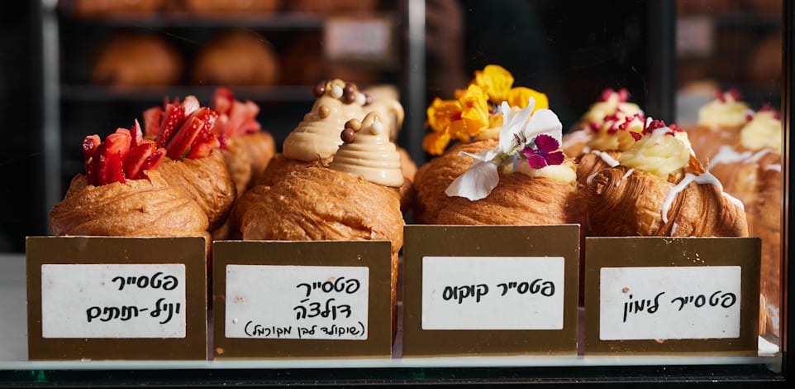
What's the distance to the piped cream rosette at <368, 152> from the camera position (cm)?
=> approximately 64.1 centimeters
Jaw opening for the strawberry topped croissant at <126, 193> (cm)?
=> approximately 6.9 centimeters
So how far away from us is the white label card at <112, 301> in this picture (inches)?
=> approximately 23.4 inches
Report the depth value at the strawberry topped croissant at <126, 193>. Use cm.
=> approximately 62.3 centimeters
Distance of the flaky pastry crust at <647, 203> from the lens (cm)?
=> approximately 62.8 centimeters
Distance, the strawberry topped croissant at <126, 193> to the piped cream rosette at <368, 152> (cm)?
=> approximately 13.0 centimeters
